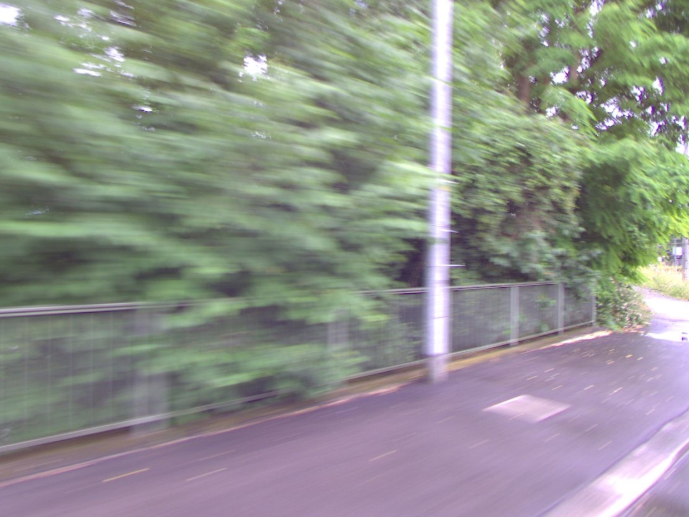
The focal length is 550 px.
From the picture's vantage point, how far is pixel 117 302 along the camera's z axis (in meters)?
3.92

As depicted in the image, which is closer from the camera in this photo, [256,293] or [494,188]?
[256,293]

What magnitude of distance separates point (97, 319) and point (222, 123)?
5.56ft

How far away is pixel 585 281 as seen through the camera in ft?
35.8

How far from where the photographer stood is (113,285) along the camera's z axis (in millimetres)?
4097

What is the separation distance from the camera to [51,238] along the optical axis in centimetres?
354

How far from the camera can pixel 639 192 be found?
10.4m

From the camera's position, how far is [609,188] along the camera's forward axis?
11924 millimetres

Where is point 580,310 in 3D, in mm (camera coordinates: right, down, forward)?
(4652, 997, 11557)

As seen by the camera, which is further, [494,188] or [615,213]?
[615,213]

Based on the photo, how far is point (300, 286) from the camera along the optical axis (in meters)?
5.08

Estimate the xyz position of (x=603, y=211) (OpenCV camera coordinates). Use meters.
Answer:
(4.90, -0.87, 11.15)

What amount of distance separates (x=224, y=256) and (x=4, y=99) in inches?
73.1

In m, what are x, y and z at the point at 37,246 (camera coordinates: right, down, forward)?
(-2.03, -0.07, 3.46)

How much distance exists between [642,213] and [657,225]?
1.74m

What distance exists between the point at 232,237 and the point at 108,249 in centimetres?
100

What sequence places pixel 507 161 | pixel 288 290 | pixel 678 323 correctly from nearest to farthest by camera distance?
1. pixel 288 290
2. pixel 507 161
3. pixel 678 323

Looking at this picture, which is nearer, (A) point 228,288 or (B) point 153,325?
(B) point 153,325

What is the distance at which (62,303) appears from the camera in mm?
3752

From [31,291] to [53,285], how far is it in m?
0.16

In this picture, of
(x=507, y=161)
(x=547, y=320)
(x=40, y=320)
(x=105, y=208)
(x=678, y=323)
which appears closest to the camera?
(x=40, y=320)

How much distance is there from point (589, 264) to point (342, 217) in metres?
7.11

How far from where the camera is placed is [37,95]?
3640 millimetres
